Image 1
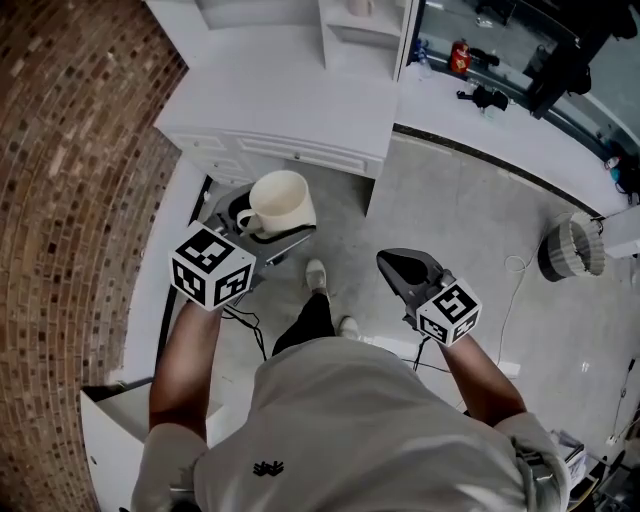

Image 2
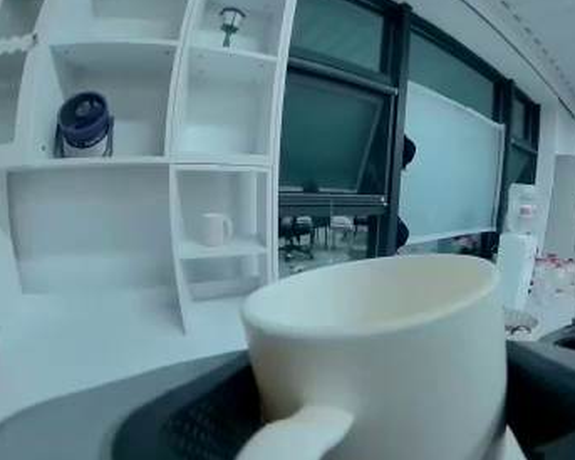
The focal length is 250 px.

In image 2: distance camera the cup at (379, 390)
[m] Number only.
0.05

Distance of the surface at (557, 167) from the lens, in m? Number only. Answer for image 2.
1.97

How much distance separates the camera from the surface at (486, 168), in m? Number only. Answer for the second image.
2.04

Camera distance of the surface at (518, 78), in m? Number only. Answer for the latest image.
1.76

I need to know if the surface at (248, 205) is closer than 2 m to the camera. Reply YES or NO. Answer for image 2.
YES.

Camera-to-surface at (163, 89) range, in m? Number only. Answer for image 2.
0.85

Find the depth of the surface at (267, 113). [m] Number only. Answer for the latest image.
0.79

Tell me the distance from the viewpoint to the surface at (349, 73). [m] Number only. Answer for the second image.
1.36

